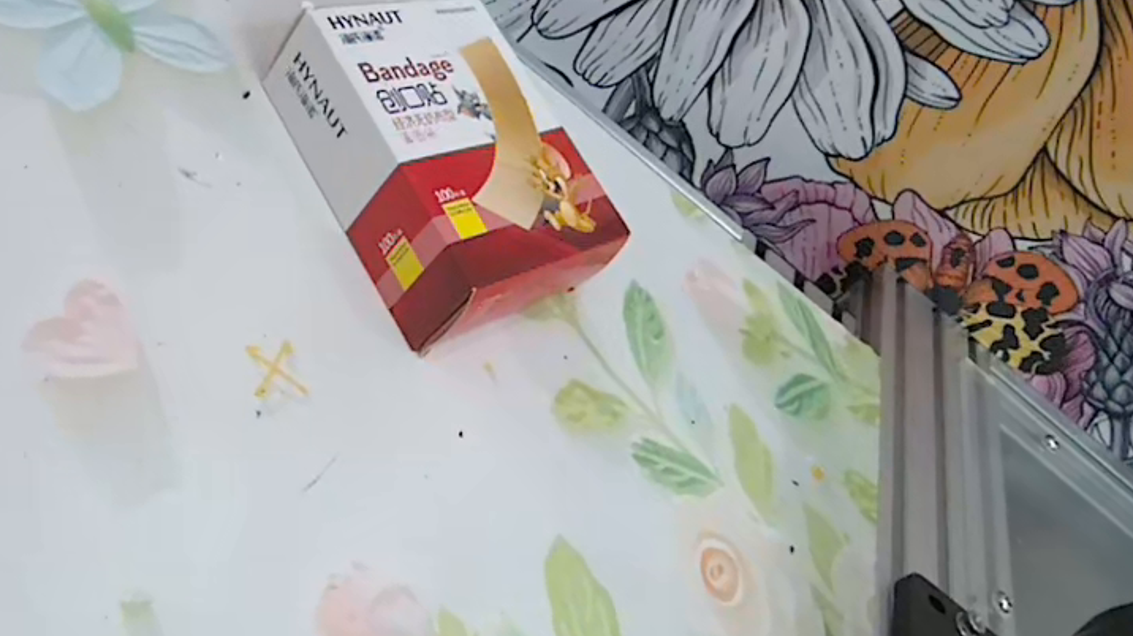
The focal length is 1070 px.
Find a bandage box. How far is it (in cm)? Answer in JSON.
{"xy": [475, 215], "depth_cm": 41.7}
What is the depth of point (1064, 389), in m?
0.680
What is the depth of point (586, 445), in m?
0.445
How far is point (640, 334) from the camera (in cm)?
50.4
